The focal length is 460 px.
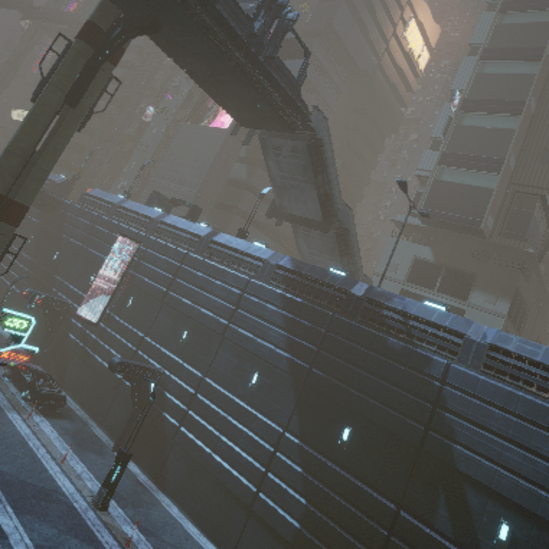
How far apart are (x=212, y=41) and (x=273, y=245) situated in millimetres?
37780

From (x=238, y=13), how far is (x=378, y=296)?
15.1m

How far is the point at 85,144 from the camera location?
66522 mm

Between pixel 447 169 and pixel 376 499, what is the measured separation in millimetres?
30567

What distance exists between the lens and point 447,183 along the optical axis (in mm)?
40935

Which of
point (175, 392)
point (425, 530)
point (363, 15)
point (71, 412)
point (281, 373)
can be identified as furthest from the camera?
point (363, 15)

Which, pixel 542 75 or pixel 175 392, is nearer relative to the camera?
pixel 175 392

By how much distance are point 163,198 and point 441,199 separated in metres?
24.7

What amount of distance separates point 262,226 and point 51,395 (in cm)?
3240

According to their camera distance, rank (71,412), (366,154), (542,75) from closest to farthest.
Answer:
(71,412) → (542,75) → (366,154)

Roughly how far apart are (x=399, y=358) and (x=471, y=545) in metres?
6.87

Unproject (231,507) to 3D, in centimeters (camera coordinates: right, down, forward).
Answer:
(-205, 1078, 2383)

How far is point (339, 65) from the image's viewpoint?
5764cm

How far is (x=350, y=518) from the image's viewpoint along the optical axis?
20529 millimetres

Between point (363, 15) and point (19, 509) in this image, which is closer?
point (19, 509)

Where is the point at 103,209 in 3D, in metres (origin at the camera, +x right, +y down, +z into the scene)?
(-14.85, -5.80, 39.55)

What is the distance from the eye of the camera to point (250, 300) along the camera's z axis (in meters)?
26.9

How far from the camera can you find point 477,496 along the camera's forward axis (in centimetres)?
1849

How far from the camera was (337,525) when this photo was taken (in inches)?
823

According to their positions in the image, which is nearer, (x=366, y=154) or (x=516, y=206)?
(x=516, y=206)

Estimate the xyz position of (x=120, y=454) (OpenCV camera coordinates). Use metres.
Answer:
(-6.80, 7.72, 21.85)

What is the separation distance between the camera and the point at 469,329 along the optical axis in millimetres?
20754

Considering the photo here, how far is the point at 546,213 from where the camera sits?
41.9m
